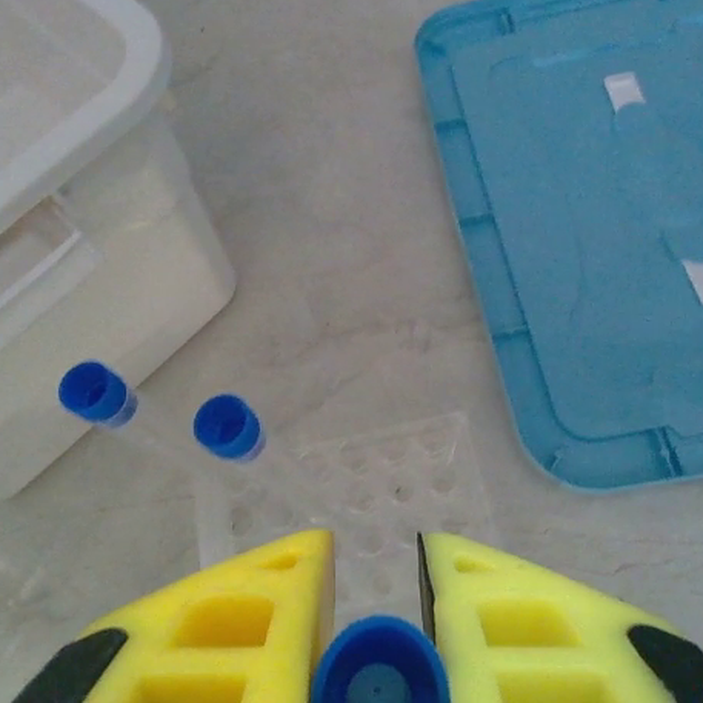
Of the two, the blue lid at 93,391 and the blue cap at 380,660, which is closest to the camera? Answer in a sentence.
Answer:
Measured from the camera, the closer of the blue lid at 93,391 and the blue cap at 380,660 is the blue cap.
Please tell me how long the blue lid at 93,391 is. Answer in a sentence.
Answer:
The longest visible dimension of the blue lid at 93,391 is 2.1 centimetres.
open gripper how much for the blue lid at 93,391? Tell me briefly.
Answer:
Edge to edge, the blue lid at 93,391 spans 1.4 centimetres.
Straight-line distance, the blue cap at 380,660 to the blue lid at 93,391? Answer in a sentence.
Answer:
The vector from the blue cap at 380,660 to the blue lid at 93,391 has a length of 12.8 centimetres.
